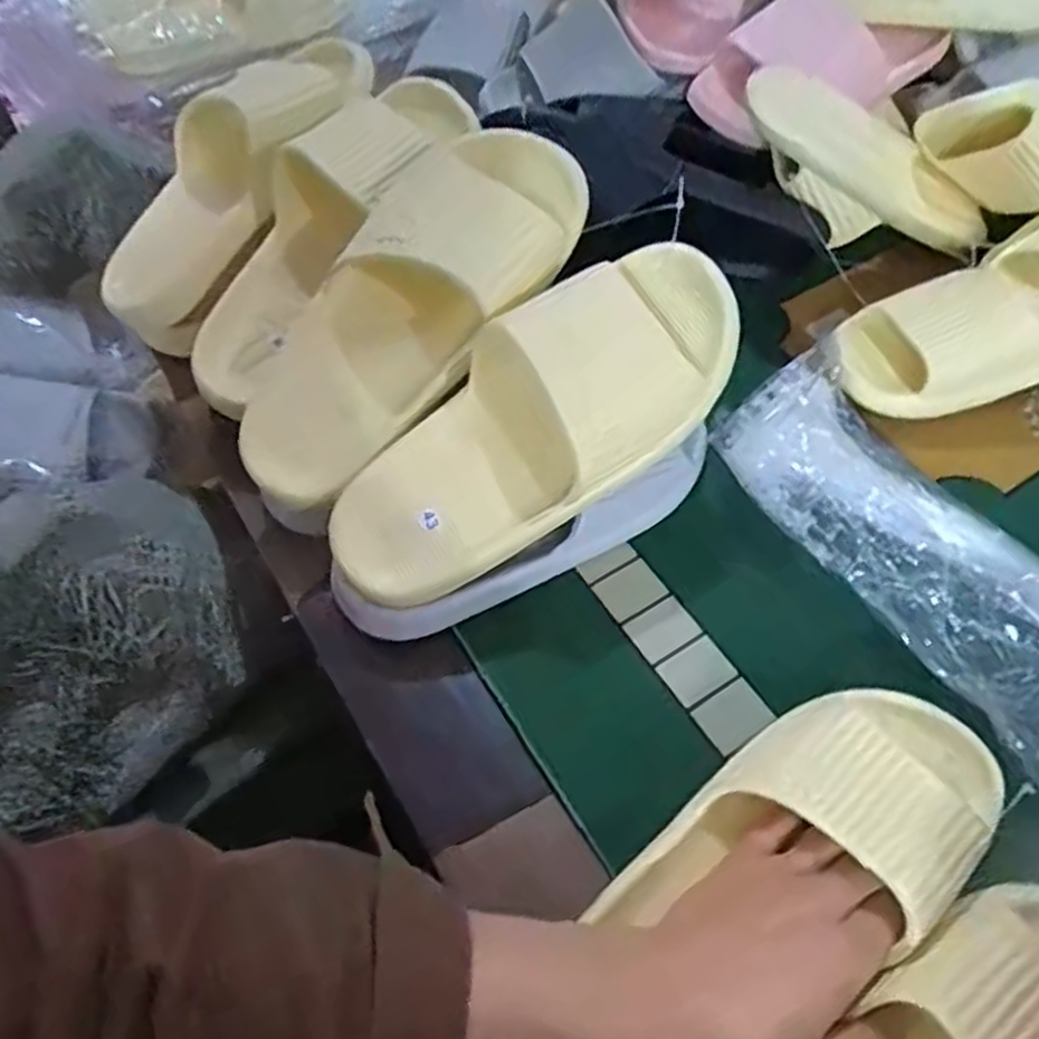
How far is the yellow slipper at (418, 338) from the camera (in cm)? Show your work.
Edge pixels: (556, 143), (250, 473)
True span parallel to the image plane ≈ 25.9 cm
Apparent span = sqrt((556 - 250)^2 + (473 - 143)^2) = 450 px
Focal length ≈ 790 px
Depth = focal length * true span / apparent span = 790 * 25.9 / 450 = 45.5 cm
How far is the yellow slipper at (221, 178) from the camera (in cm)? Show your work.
Edge pixels: (332, 36), (128, 328)
True span parallel to the image plane ≈ 24.3 cm
Apparent span = sqrt((332 - 128)^2 + (328 - 36)^2) = 356 px
Depth = focal length * true span / apparent span = 790 * 24.3 / 356 = 53.9 cm
